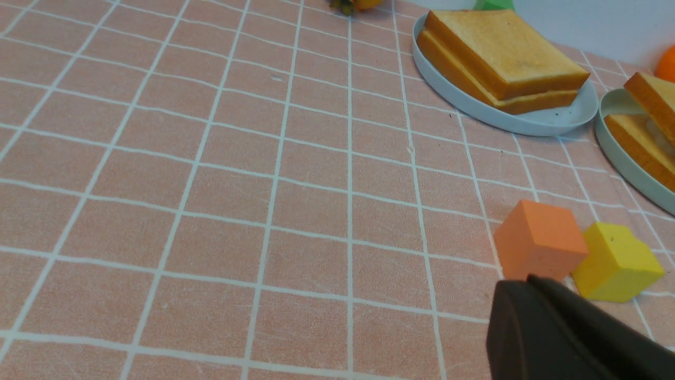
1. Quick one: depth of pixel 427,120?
Depth: 420 millimetres.
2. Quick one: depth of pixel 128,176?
Depth: 273 millimetres.
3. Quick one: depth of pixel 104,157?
Depth: 277 millimetres.
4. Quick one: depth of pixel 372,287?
Depth: 273 millimetres.
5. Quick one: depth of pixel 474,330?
Depth: 275 millimetres.
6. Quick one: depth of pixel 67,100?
Depth: 299 millimetres.
